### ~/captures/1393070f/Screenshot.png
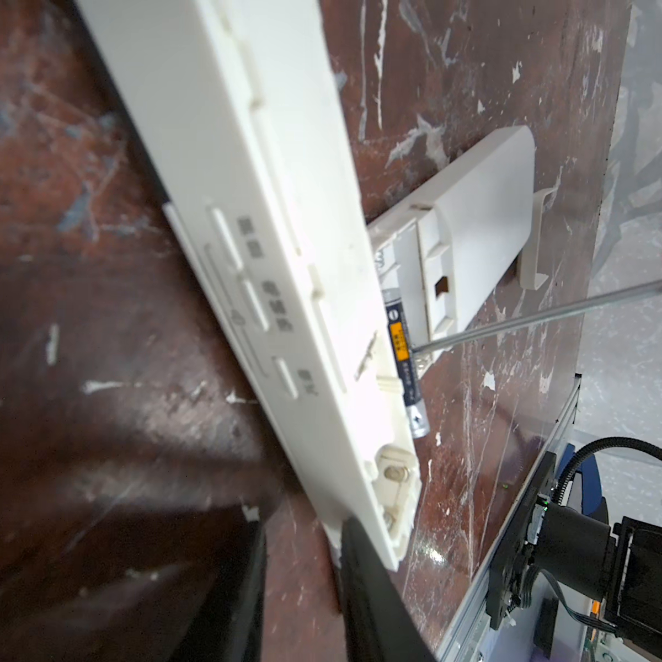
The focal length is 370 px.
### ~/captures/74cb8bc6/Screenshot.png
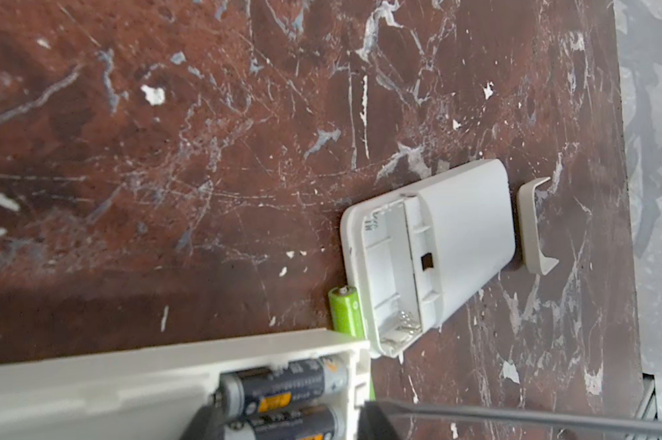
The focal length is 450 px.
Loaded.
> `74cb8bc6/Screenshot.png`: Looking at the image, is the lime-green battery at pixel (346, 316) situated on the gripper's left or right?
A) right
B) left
A) right
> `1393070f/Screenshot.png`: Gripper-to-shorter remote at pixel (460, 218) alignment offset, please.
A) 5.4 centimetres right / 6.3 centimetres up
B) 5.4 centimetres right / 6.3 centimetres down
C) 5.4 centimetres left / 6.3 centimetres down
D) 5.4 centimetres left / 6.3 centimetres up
A) 5.4 centimetres right / 6.3 centimetres up
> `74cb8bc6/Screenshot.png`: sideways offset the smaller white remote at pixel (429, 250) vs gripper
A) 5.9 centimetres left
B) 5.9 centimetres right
B) 5.9 centimetres right
